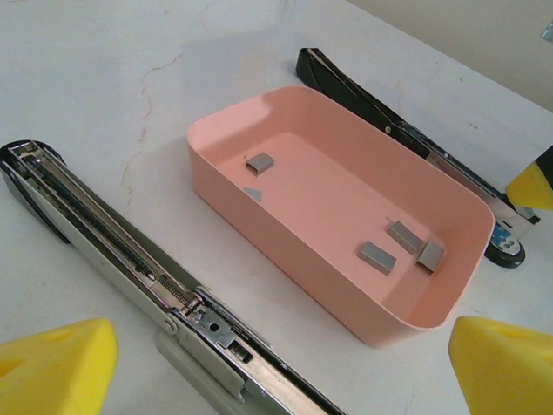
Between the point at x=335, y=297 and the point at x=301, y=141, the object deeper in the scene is the point at x=301, y=141.
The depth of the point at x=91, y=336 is 8.3 cm.
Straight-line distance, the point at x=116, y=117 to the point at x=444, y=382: 28.6 cm.
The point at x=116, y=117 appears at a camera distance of 26.7 cm.
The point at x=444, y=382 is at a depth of 18.7 cm.
